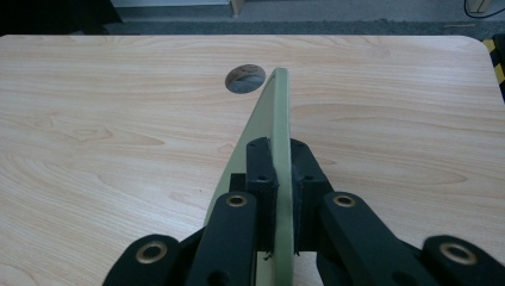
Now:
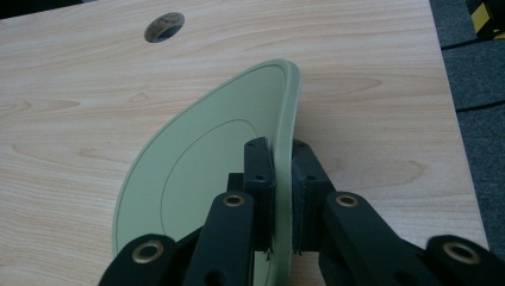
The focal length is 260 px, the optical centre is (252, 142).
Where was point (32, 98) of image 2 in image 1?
[113, 127]
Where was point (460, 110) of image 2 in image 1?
hidden
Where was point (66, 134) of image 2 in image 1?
[154, 173]
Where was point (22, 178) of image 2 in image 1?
[112, 211]
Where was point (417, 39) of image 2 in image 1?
[497, 142]
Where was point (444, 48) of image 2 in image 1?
hidden
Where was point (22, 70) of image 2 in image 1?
[98, 95]
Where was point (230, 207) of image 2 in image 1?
on the gripper
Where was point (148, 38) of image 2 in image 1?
[228, 86]
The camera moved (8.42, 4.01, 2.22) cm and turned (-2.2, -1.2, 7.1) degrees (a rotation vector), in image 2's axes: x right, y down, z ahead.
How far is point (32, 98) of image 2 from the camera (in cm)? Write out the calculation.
Match in image 1: (113, 127)
Lens distortion: small
Without the rotation = (113, 127) rotated by (2.2, 1.2, -7.1) degrees = (118, 134)
Shift in x = 118 - 32 = 86 px
Pixels from centre = 118 - 252 = -134 px
Depth = (focal length · move right - pixels from centre · move ahead) / shift = (260 · 8.42 - (-134) · 2.22) / 86 = (2189.2 - (-297.48)) / 86 = 2486.68 / 86 = 28.9 cm
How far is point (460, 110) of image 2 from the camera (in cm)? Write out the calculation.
Match in image 1: hidden, so can't triangulate
Depth ≈ 76.0 cm
